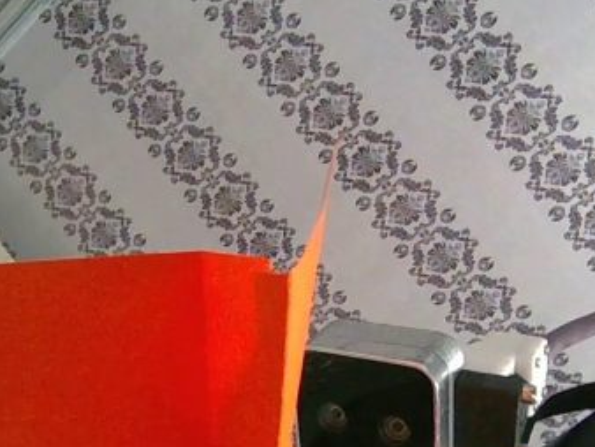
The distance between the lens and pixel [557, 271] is 664 mm.
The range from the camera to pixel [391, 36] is 673 mm.
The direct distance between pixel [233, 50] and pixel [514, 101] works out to 273 mm.
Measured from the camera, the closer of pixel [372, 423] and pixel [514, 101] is pixel [372, 423].
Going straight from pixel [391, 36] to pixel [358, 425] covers 545 mm.
